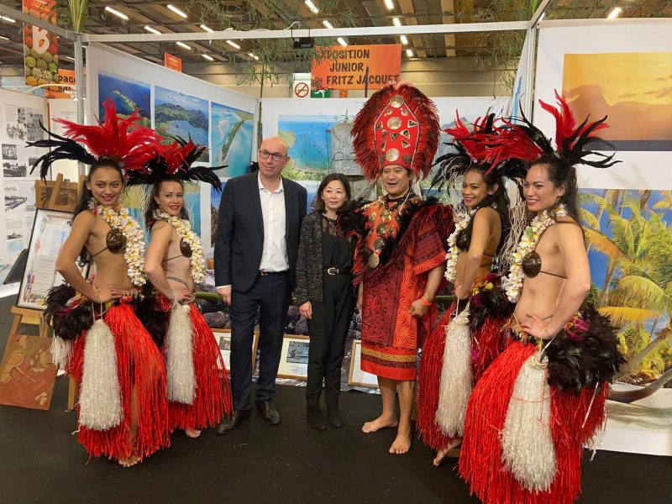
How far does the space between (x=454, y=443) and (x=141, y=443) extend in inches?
67.2

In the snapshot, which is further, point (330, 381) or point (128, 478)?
point (330, 381)

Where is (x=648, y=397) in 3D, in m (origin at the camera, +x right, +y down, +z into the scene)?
(1.91, 0.89, 3.04)

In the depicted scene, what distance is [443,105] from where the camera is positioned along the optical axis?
4258 mm

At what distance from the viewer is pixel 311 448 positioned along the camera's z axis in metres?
2.90

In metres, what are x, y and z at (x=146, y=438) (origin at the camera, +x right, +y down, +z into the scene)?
(-1.03, 1.01, 2.69)

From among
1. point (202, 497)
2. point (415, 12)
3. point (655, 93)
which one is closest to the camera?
point (202, 497)

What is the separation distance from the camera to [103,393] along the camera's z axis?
2.50 m

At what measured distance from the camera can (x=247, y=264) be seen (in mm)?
3018

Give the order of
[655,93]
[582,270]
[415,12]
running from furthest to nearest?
[415,12]
[655,93]
[582,270]

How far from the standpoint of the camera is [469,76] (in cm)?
1154

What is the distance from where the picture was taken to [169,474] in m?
2.59

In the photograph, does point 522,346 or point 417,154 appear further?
point 417,154

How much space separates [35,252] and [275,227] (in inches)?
74.9

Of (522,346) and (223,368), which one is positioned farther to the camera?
(223,368)

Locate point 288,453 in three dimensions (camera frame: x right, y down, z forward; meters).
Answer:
(-0.27, 1.15, 2.85)

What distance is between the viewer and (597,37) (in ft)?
9.41

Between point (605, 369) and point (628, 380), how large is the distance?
133cm

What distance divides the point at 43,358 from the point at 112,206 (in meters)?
1.45

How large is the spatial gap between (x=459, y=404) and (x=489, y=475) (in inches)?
16.4

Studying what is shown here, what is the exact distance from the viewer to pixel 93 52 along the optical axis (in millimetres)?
3393

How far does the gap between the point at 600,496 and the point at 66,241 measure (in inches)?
119

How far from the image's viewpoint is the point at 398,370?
2.82 m
